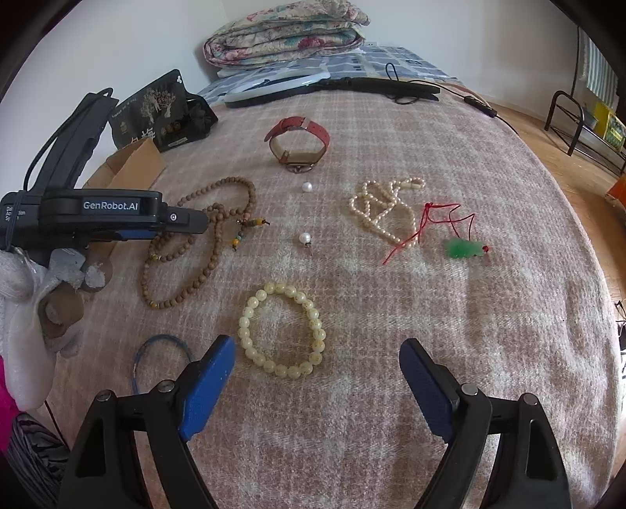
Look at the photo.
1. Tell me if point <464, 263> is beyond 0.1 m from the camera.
yes
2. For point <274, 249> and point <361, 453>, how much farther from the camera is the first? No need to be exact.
Something like 0.08 m.
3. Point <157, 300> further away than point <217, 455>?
yes
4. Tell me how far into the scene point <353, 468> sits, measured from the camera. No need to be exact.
Maybe 0.10 m.
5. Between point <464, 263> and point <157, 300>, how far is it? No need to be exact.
About 0.25 m.
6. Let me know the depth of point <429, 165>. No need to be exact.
0.21 m from the camera.
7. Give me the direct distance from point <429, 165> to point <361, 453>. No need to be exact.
Roughly 0.25 m.
